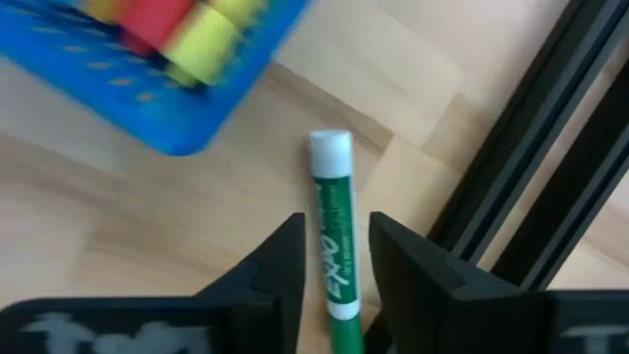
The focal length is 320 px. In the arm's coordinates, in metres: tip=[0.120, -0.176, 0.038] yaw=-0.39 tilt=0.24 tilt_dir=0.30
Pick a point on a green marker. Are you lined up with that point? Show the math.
Green marker: pixel (330, 142)
Where the gripper would land: (317, 194)
Gap right in the image ~ 0.006 m
Gap up in the image ~ 0.025 m
Image right, in the arm's axes = (cos(yaw), sin(yaw)) = (cos(-0.39), sin(-0.39)) = (0.925, -0.380)
Image up, in the arm's axes = (-sin(yaw), cos(yaw)) = (0.380, 0.925)
Move = gap right * image right + gap up * image up = 0.006 * (0.925, -0.380) + 0.025 * (0.380, 0.925) = (0.015, 0.021) m
New position = tip + move = (0.120, -0.176) + (0.015, 0.021) = (0.135, -0.155) m
Length of the move = sqrt(0.015**2 + 0.021**2) = 0.026 m
Lined up (within 0.02 m)? 0.026 >= 0.02, so no
